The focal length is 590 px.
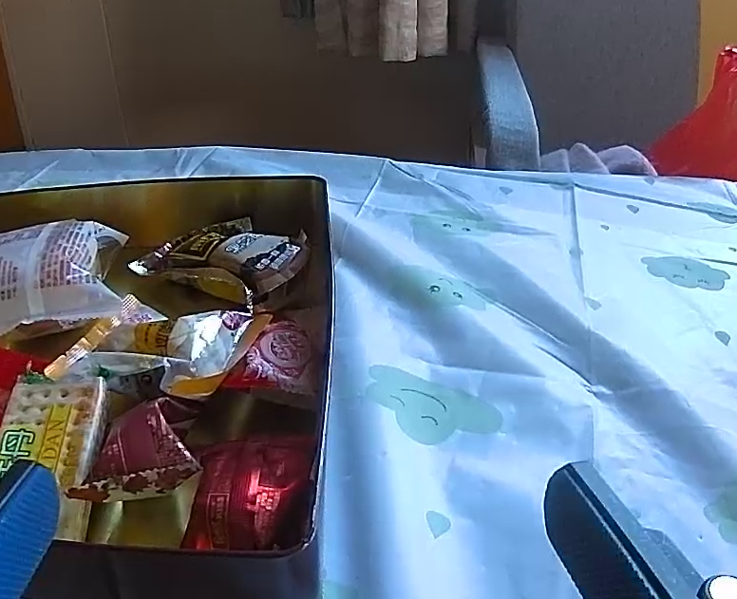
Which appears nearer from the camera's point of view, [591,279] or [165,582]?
[165,582]

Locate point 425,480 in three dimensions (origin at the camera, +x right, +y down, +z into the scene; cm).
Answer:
(2.5, 7.7, 24.1)

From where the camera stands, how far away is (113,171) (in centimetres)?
51.9

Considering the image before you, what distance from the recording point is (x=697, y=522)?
21.5 centimetres

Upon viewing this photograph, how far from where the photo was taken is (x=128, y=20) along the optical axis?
4.501ft

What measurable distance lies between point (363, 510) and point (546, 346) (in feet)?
0.480

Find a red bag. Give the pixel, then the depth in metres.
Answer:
(719, 124), 0.641 metres

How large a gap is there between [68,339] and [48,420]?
92 millimetres

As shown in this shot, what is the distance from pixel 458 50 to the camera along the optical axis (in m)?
1.141

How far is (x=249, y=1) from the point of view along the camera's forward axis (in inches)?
50.85

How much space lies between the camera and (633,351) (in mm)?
310

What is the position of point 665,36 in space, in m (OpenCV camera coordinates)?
(0.579, -0.489, 0.924)

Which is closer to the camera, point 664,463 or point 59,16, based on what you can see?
point 664,463

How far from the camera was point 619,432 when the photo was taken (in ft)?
0.865

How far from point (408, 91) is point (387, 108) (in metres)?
0.071

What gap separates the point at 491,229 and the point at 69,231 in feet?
0.946

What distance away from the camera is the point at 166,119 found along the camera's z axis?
152.6cm

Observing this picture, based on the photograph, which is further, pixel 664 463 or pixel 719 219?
pixel 719 219
